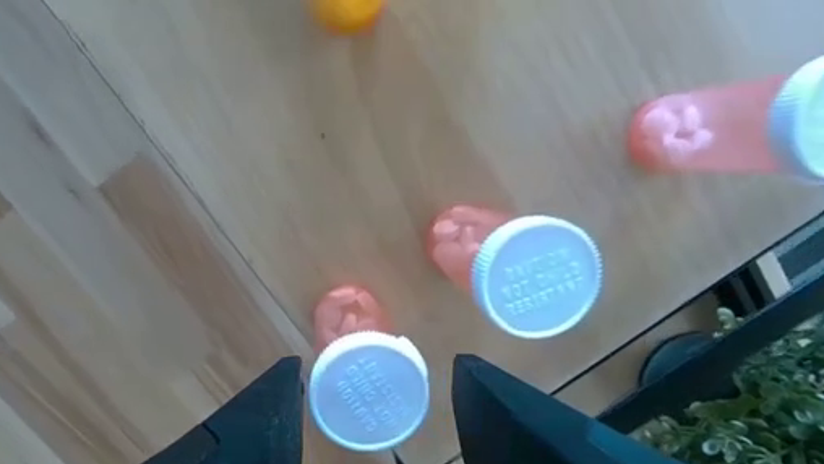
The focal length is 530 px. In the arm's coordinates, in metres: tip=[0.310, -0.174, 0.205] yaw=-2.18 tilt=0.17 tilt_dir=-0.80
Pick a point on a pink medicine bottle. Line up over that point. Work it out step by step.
Pink medicine bottle: pixel (759, 125)
Spot straight below the gripper: (387, 375)
Offset right in the picture ~ 0.085 m
Offset up in the picture ~ 0.052 m
Picture right, in the arm's axes = (cos(yaw), sin(yaw)) = (cos(-2.18), sin(-2.18)) = (-0.572, -0.820)
Picture up, in the arm's axes = (-sin(yaw), cos(yaw)) = (0.820, -0.572)
Move = offset right * picture right + offset up * picture up = 0.085 * (-0.572, -0.820) + 0.052 * (0.820, -0.572) = (-0.006, -0.099) m
New position = tip + move = (0.310, -0.174) + (-0.006, -0.099) = (0.304, -0.273) m
Distance to move = sqrt((-0.006)**2 + (-0.099)**2) = 0.099 m
Lined up already (within 0.02 m)? 0.099 >= 0.02, so no
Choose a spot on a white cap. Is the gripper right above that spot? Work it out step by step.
White cap: pixel (367, 382)
Spot straight below the gripper: (387, 375)
Offset right in the picture ~ -0.005 m
Offset up in the picture ~ 0.002 m
Picture right, in the arm's axes = (cos(yaw), sin(yaw)) = (cos(-2.18), sin(-2.18)) = (-0.572, -0.820)
Picture up, in the arm's axes = (-sin(yaw), cos(yaw)) = (0.820, -0.572)
Move = offset right * picture right + offset up * picture up = -0.005 * (-0.572, -0.820) + 0.002 * (0.820, -0.572) = (0.004, 0.003) m
New position = tip + move = (0.310, -0.174) + (0.004, 0.003) = (0.314, -0.171) m
Distance to move = sqrt(0.004**2 + 0.003**2) = 0.005 m
Lined up (within 0.02 m)? 0.005 < 0.02, so yes
